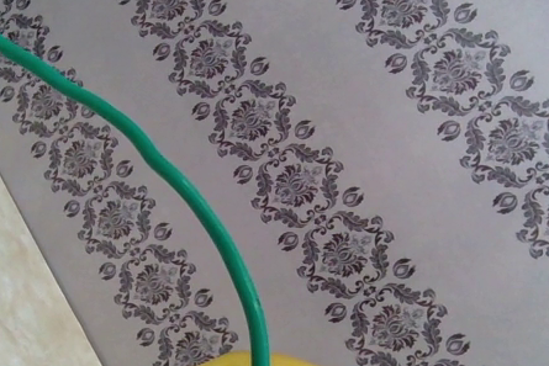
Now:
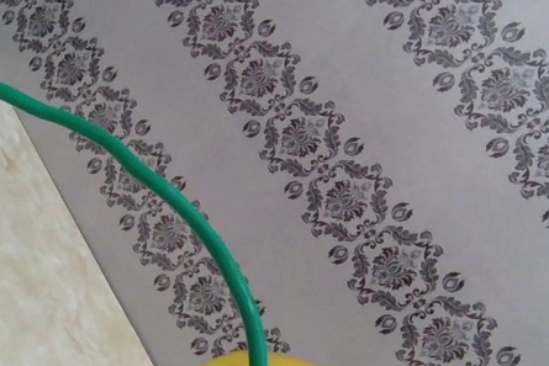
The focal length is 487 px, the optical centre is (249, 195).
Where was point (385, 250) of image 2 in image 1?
[335, 236]
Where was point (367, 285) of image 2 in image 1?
[316, 272]
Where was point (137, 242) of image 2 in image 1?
[82, 229]
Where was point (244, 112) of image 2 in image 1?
[194, 94]
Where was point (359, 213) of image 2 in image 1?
[309, 198]
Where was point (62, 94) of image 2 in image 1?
[5, 74]
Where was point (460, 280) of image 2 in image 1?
[411, 266]
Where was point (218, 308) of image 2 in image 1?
[166, 297]
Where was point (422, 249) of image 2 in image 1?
[373, 235]
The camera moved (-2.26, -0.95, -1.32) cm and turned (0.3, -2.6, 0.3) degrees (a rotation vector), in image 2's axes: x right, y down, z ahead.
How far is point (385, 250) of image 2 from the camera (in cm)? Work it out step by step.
Match in image 1: (335, 236)
Lens distortion: small
Corrected for the turn = (335, 236) rotated by (-0.3, 2.6, -0.3) degrees = (358, 238)
Shift in x = 358 - 385 = -27 px
Pixels from centre = 358 - 249 = 109 px
Depth = (focal length · move right - pixels from centre · move ahead) / shift = (487 · (-2.26) - 109 · (-1.32)) / (-27) = (-1100.62 - (-143.88)) / (-27) = -956.74 / (-27) = 35.4 cm
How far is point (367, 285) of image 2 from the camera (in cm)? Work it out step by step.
Match in image 1: (316, 272)
Lens distortion: small
Corrected for the turn = (316, 272) rotated by (-0.3, 2.6, -0.3) degrees = (339, 275)
Shift in x = 339 - 367 = -28 px
Pixels from centre = 339 - 249 = 90 px
Depth = (focal length · move right - pixels from centre · move ahead) / shift = (487 · (-2.26) - 90 · (-1.32)) / (-28) = (-1100.62 - (-118.8)) / (-28) = -981.82 / (-28) = 35.1 cm
